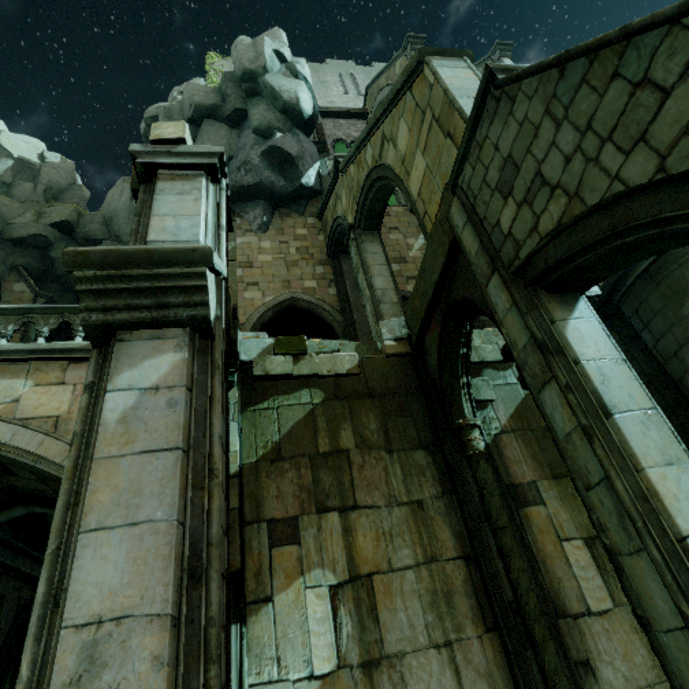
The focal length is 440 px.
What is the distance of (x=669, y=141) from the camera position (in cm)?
291

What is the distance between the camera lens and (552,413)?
14.0ft

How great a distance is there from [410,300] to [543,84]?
4416mm

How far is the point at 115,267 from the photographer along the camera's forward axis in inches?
115

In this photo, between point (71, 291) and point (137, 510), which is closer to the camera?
point (137, 510)

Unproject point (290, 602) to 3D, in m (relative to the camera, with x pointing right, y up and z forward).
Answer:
(-0.70, -3.36, 5.80)

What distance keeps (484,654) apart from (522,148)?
6154 millimetres

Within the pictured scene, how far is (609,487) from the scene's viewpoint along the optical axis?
362 centimetres

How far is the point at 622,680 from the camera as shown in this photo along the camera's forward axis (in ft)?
18.4

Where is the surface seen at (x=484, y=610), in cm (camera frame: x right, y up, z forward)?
(191, -360, 596)

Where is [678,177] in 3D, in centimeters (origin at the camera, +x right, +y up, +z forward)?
(226, 114, 288)

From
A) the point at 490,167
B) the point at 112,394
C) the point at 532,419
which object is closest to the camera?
the point at 112,394

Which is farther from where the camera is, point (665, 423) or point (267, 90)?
point (267, 90)

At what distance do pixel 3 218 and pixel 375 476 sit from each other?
2597 centimetres

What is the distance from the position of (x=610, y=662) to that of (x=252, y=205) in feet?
59.5

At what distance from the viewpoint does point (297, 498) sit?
6614mm

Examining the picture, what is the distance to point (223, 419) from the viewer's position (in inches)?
138

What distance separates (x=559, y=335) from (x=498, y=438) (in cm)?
372

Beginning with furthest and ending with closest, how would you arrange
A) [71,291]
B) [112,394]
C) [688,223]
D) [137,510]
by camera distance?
1. [71,291]
2. [688,223]
3. [112,394]
4. [137,510]

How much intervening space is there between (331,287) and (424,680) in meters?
13.0

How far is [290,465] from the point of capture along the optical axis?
22.7 ft

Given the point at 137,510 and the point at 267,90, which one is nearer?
the point at 137,510

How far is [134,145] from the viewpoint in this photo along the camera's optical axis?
463 centimetres
